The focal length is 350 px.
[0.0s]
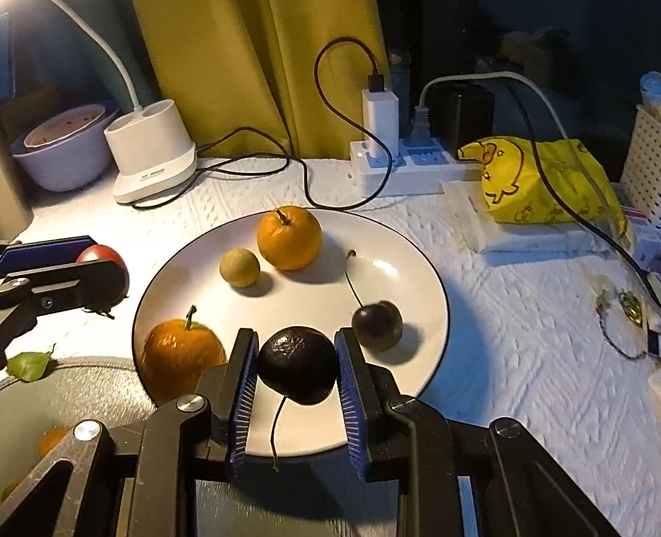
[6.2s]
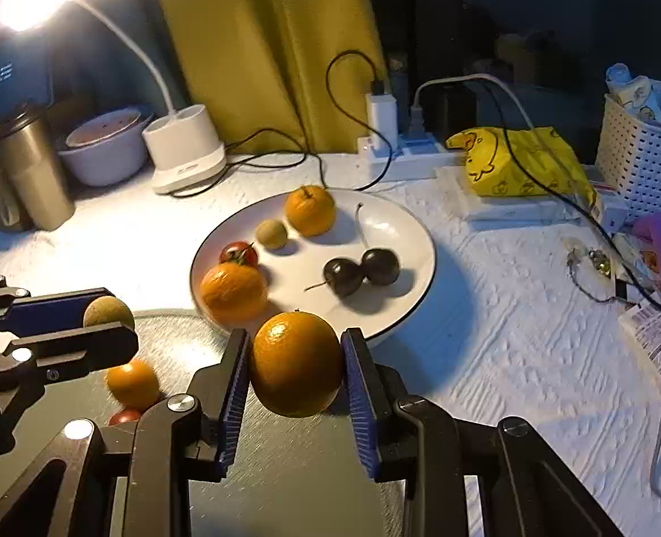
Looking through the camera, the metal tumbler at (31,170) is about 0.285 metres away.
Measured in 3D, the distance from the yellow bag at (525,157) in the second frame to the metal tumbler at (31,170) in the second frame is 0.524 metres.
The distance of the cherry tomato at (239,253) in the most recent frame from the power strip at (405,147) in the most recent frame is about 0.227 metres.
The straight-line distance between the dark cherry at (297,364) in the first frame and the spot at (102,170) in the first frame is 0.396 metres.
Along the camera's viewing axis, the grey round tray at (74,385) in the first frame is 0.168 metres out.
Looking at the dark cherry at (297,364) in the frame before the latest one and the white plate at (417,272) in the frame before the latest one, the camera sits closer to the dark cherry.
